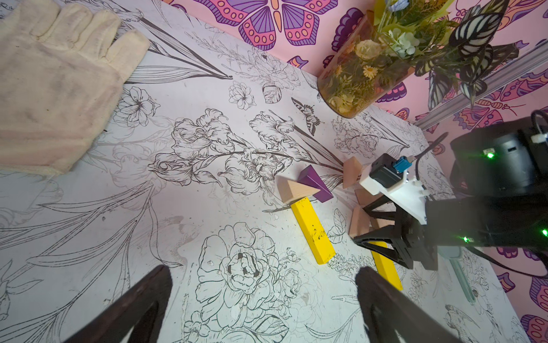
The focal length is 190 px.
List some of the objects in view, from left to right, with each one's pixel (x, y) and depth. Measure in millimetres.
- natural wooden block: [290, 191], 286 mm
- purple triangular block: [308, 176], 315 mm
- yellow rectangular block: [322, 249], 282 mm
- flower vase: [365, 68], 422 mm

